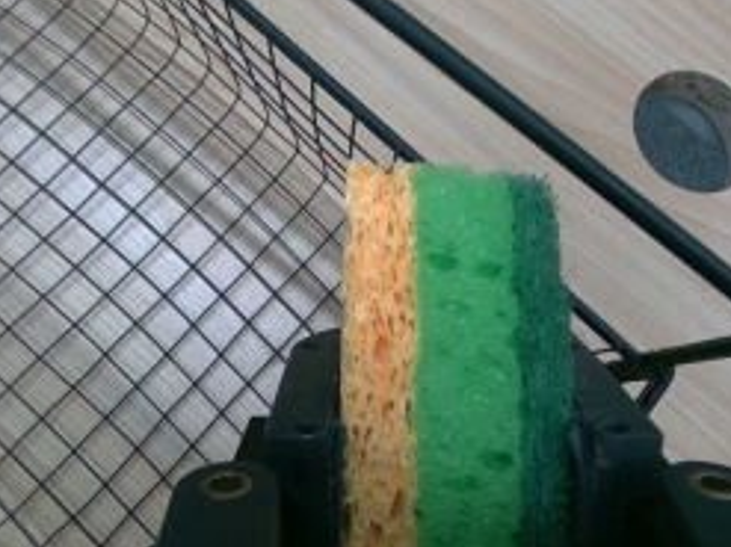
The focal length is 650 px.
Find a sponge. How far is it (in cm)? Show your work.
Location: (457, 391)
Edge pixels: (346, 427), (562, 432)
Size in the image = √((562 - 346)² + (432 - 427)²) = 216 px
Physical size ≈ 2.6 cm
Depth = focal length × physical size / size in the image = 650 × 2.6 / 216 = 7.8 cm
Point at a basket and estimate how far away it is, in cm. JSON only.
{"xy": [48, 258], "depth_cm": 19.9}
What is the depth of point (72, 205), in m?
0.20
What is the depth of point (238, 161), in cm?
20.9
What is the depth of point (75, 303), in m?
0.20
